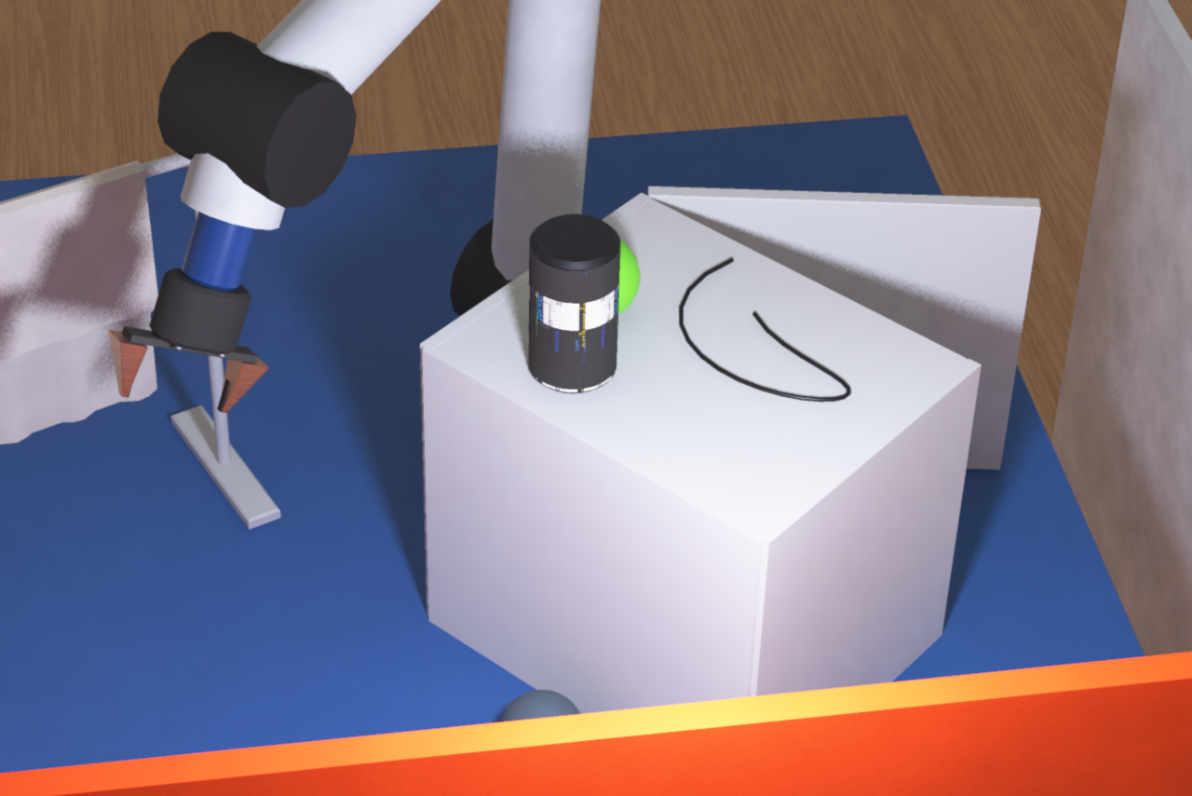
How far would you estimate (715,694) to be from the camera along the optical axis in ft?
6.580

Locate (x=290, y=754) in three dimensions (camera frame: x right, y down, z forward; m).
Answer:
(-0.168, 0.195, 1.483)

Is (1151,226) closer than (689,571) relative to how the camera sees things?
No

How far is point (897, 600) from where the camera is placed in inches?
83.16

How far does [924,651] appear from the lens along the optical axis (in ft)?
7.237

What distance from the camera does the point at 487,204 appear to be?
8.757ft

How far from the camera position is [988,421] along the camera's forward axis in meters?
2.342

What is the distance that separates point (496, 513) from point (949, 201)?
17.97 inches

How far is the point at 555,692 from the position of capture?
6.832ft

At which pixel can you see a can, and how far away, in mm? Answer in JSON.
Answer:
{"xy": [574, 303], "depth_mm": 1942}

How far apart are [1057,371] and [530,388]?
1.965 m

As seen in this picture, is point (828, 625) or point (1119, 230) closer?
point (828, 625)

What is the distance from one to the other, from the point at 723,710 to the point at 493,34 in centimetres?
308.3

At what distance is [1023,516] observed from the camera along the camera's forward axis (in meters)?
2.335

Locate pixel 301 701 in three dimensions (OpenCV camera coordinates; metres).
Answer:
(-0.234, 0.241, 2.149)

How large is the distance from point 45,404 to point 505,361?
43.3 centimetres

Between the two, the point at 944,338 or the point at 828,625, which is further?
the point at 944,338

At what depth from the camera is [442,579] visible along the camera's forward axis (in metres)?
2.176
